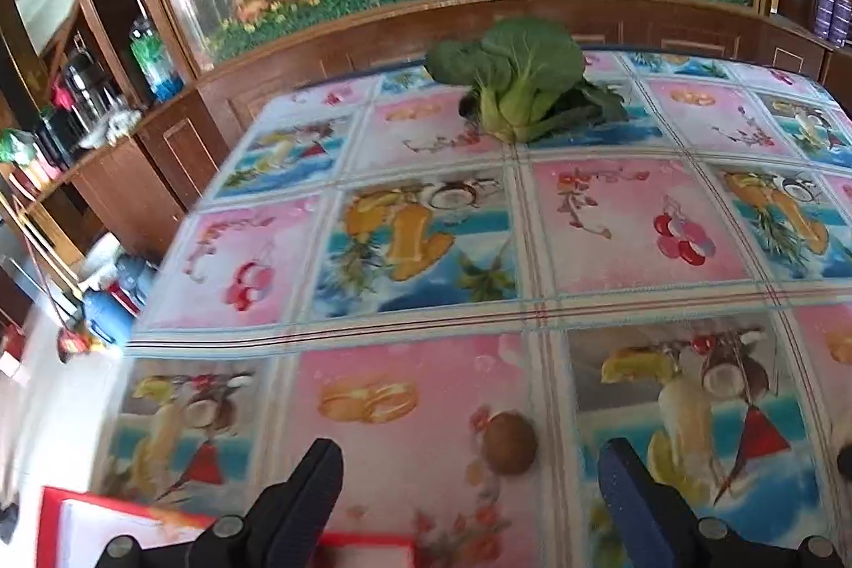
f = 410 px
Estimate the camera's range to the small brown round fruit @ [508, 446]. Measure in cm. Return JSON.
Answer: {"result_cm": 16.1}
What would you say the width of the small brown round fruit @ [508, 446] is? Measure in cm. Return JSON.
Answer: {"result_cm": 2.2}
